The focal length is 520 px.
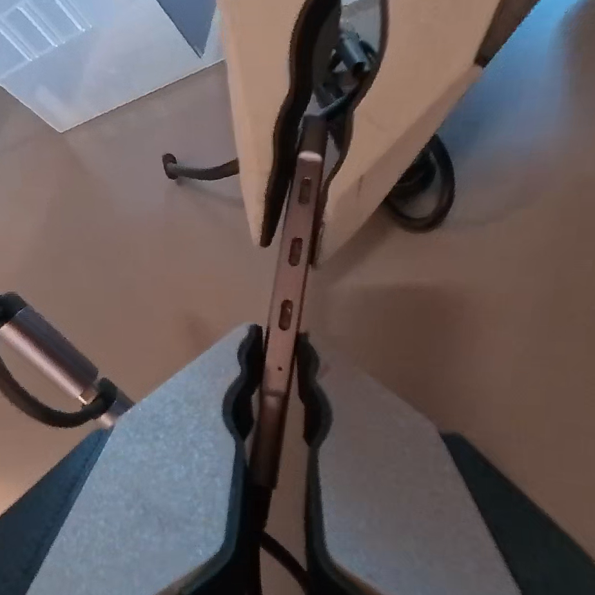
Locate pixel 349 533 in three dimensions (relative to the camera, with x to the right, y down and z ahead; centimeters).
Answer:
(0.7, 3.5, 7.1)

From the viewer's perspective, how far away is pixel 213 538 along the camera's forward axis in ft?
0.228

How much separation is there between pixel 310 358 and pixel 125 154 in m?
0.267

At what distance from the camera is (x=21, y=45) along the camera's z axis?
33.5 centimetres

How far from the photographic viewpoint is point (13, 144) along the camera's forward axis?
433 millimetres

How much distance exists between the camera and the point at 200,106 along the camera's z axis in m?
0.326

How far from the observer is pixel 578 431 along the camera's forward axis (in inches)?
5.57

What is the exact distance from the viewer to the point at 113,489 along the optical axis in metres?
0.077

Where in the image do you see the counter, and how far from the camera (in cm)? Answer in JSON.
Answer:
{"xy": [76, 243], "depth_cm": 31.4}

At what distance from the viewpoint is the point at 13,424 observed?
25.4cm

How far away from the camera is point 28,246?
339mm

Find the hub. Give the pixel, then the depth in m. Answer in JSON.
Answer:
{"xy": [287, 297], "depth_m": 0.135}

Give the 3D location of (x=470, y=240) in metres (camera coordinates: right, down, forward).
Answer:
(0.060, -0.018, 0.191)

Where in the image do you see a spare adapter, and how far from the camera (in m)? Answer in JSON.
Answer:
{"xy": [46, 351], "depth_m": 0.114}
